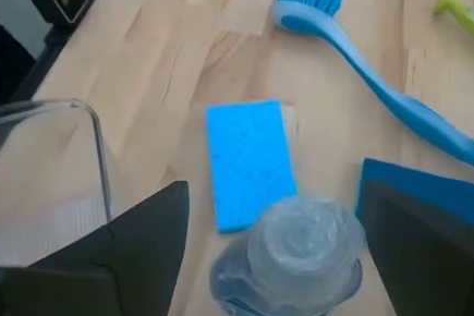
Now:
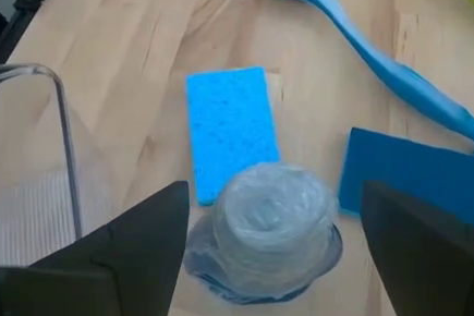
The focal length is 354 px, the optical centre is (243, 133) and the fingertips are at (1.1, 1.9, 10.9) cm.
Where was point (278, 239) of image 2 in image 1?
[313, 265]
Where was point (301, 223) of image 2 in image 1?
[333, 251]
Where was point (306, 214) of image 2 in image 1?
[338, 242]
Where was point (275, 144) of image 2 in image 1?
[291, 174]
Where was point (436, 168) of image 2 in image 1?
[448, 198]
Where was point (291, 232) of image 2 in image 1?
[325, 259]
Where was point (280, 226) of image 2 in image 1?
[315, 253]
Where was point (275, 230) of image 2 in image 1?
[311, 257]
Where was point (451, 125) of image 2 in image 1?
[462, 156]
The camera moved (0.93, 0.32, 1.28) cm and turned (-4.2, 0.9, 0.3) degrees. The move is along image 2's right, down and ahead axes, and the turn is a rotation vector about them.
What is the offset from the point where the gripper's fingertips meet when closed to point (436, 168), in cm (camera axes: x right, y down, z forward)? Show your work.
Match in image 1: (448, 198)
Lens distortion: small
Corrected for the turn = (448, 198) rotated by (4.2, -0.9, -0.3) degrees = (439, 170)
Shift in x = 439 - 436 = 3 px, too small to triangulate
Estimated depth ≈ 24.9 cm
Right of the camera = (x - centre x) × depth / focal length = (436 - 243) × 24.9 / 354 = 13.6 cm
Down from the camera = (y - centre y) × depth / focal length = (168 - 133) × 24.9 / 354 = 2.5 cm
From the fingertips = (right, down, depth) - fingertips = (13.6, 2.5, 24.9) - (1.1, 1.9, 10.9) = (12.5, 0.6, 14.0) cm
Between the fingers? no
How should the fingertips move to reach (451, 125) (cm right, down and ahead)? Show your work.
Match in image 1: (462, 156)
Lens distortion: small
Corrected for the turn = (462, 156) rotated by (4.2, -0.9, -0.3) degrees = (454, 129)
Shift in y = 129 - 125 = 4 px, too small to triangulate
Estimated depth ≈ 26.0 cm
Right of the camera ≈ 15.5 cm
Down from the camera ≈ -0.6 cm
From the fingertips = (right, down, depth) - fingertips = (15.5, -0.6, 26.0) - (1.1, 1.9, 10.9) = (14.4, -2.5, 15.1) cm
Between the fingers? no
